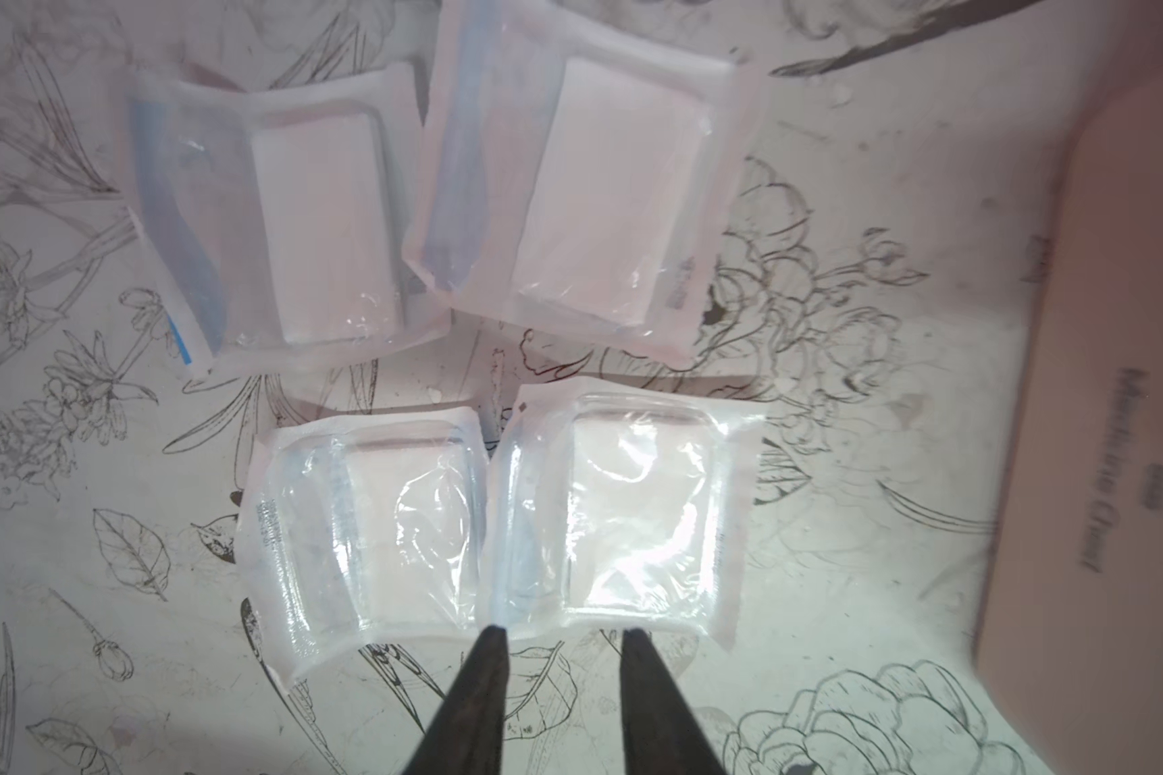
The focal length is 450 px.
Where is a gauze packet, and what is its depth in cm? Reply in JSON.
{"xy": [590, 130], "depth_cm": 15.6}
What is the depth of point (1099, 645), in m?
0.125
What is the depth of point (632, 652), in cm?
8.4
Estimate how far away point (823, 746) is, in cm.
19.2
